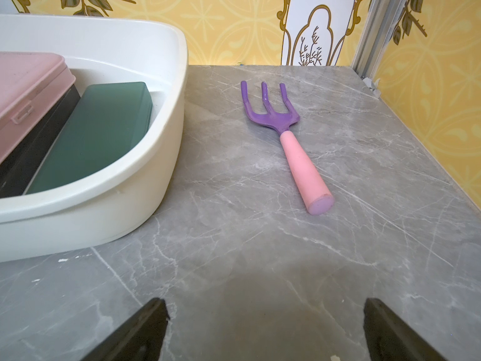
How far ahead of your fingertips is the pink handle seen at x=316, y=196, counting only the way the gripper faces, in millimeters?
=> ~106mm
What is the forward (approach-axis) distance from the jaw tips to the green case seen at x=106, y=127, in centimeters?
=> ~15.6cm
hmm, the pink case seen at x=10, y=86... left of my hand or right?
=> left
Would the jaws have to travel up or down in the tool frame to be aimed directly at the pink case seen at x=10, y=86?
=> up
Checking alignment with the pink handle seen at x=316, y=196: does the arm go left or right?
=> right
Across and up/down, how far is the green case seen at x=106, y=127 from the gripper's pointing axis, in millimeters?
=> left: 160mm; up: 44mm
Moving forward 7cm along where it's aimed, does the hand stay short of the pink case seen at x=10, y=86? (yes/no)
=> yes
